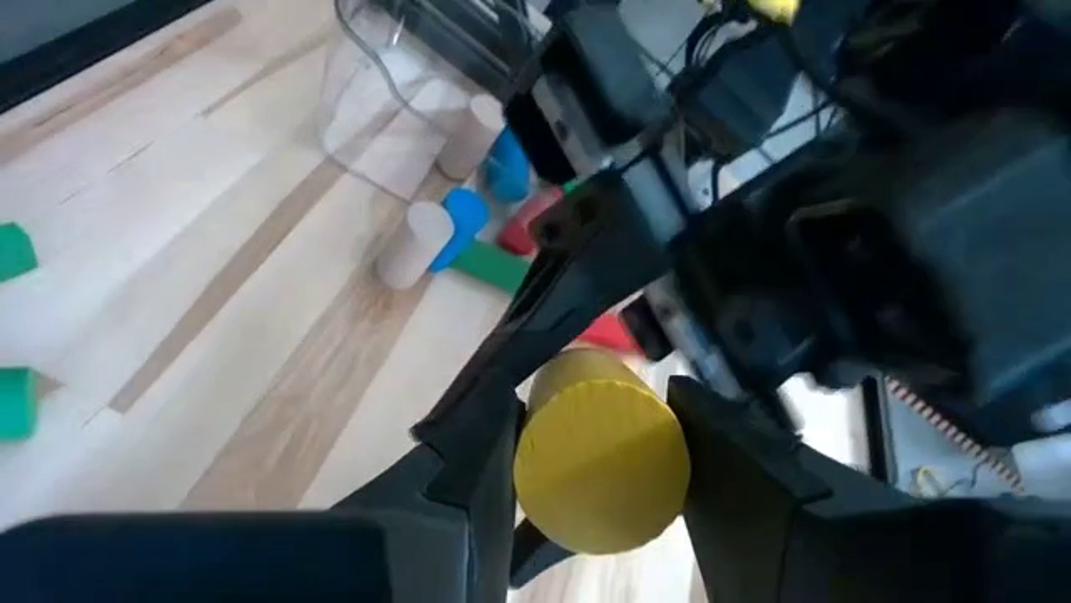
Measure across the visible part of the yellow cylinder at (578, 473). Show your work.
True span ≈ 3.0 cm
Endpoints: (532, 520), (655, 397)
Span in the image = √((655 − 532)² + (520 − 397)²) = 174 px
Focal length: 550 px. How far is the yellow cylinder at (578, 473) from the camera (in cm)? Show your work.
Depth = focal length × true span / span in the image = 550 × 3.0 / 174 = 9.5 cm
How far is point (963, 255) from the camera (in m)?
0.102
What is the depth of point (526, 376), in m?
0.134
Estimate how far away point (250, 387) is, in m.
0.285
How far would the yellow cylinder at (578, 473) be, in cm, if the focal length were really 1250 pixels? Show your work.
Depth = focal length × true span / span in the image = 1250 × 3.0 / 174 = 21.6 cm
